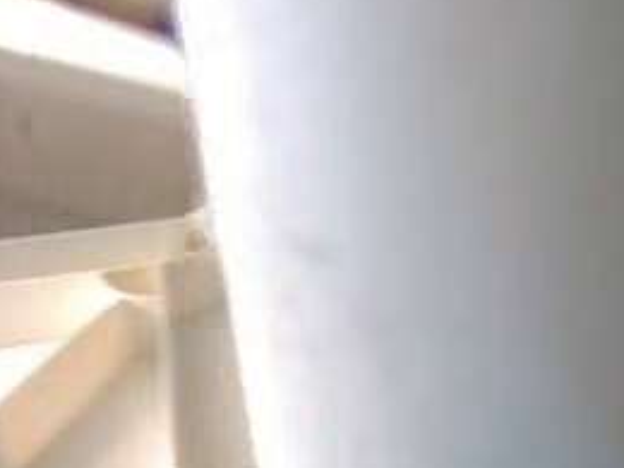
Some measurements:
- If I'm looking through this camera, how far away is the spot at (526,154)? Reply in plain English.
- The distance between the lens and the spot at (526,154) is 6.8 centimetres.
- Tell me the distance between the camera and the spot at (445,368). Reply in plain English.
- The camera depth at the spot at (445,368) is 7.3 centimetres.
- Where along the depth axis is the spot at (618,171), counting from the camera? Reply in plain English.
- The distance from the camera to the spot at (618,171) comes out to 6.6 centimetres.
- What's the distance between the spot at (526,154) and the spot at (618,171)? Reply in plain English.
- The spot at (526,154) and the spot at (618,171) are 0.7 centimetres apart.
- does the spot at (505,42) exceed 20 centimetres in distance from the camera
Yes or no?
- No.
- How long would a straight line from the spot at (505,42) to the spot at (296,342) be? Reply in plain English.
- The spot at (505,42) and the spot at (296,342) sit about 3.1 centimetres from each other.
